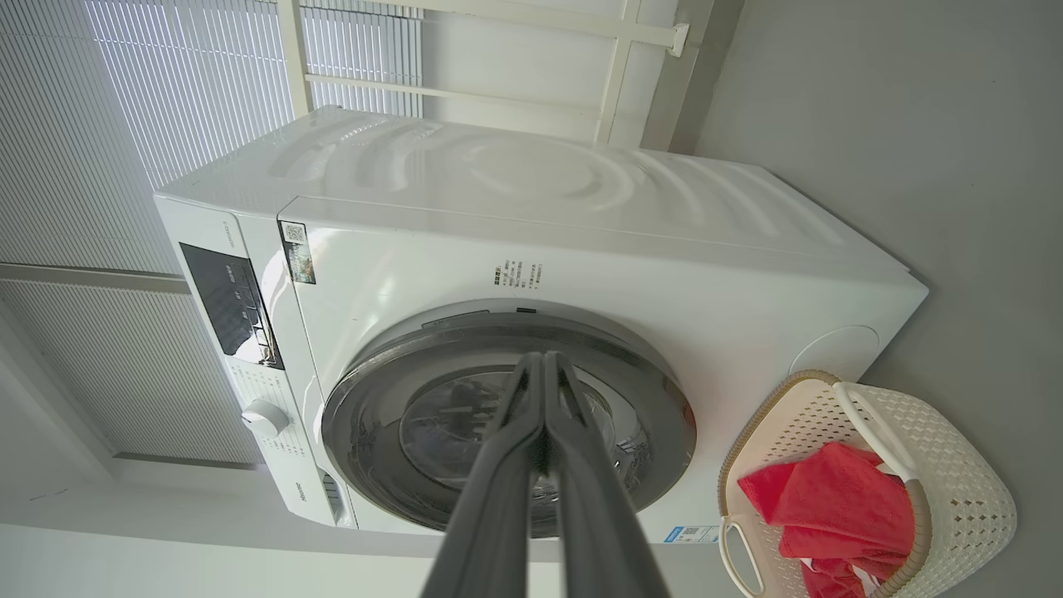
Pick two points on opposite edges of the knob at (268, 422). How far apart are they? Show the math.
Physical size ≈ 5.3 cm
Opposite edges: (250, 404), (279, 433)
Size in pixels = √((279 − 250)² + (433 − 404)²) = 41 px
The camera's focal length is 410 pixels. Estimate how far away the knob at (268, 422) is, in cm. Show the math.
Depth = focal length × physical size / size in pixels = 410 × 5.3 / 41 = 53.0 cm
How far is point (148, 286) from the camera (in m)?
1.35
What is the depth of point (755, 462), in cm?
54.7
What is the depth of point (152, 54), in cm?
98.4
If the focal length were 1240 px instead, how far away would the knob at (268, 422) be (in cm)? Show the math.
Depth = focal length × physical size / size in pixels = 1240 × 5.3 / 41 = 160.3 cm
